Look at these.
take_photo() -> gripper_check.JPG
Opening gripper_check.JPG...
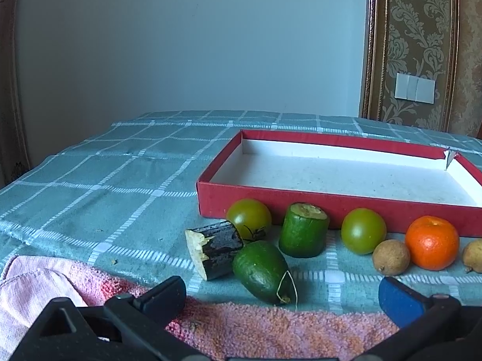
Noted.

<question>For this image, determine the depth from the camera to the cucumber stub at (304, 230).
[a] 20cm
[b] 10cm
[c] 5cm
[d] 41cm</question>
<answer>[a]</answer>
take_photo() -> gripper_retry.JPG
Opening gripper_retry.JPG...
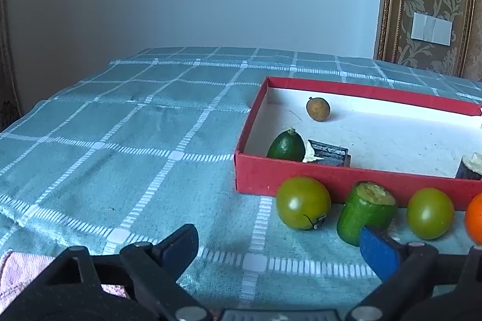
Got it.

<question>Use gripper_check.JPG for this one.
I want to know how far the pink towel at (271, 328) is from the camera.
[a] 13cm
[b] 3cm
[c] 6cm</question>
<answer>[a]</answer>
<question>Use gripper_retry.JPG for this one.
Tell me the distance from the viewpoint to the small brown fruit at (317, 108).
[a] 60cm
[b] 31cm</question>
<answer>[b]</answer>
